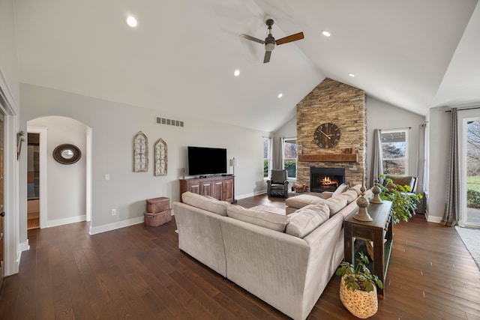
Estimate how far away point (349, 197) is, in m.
2.961
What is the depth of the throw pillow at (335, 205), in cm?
241.5
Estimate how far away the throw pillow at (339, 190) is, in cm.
393.4
